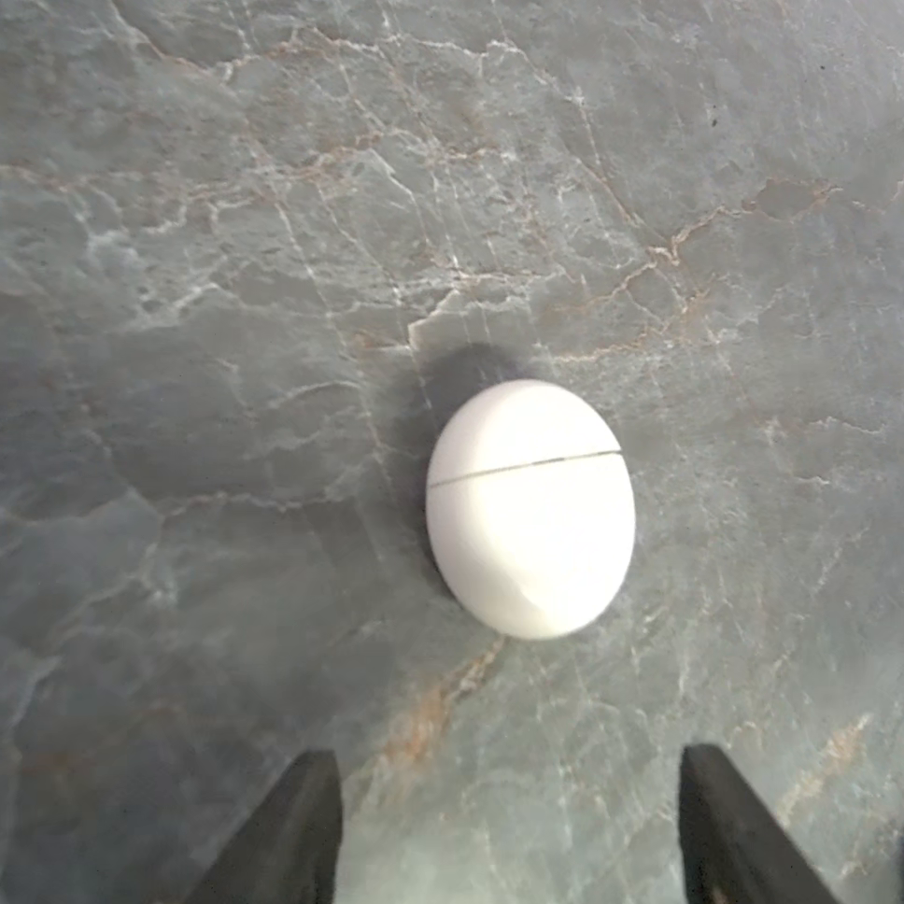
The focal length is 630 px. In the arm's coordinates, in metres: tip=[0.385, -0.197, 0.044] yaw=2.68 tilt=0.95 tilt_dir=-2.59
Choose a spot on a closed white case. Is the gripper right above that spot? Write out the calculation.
Closed white case: pixel (530, 510)
Going straight down, the gripper lands at: (393, 763)
Offset right in the image ≈ 0.017 m
Offset up in the image ≈ 0.043 m
Image right, in the arm's axes = (cos(yaw), sin(yaw)) = (cos(2.68), sin(2.68)) = (-0.895, 0.445)
Image up, in the arm's axes = (-sin(yaw), cos(yaw)) = (-0.445, -0.895)
Move = offset right * image right + offset up * image up = 0.017 * (-0.895, 0.445) + 0.043 * (-0.445, -0.895) = (-0.034, -0.031) m
New position = tip + move = (0.385, -0.197) + (-0.034, -0.031) = (0.351, -0.228) m
Distance to move = sqrt((-0.034)^2 + (-0.031)^2) = 0.046 m
Lined up (within 0.02 m)? 0.046 >= 0.02, so no
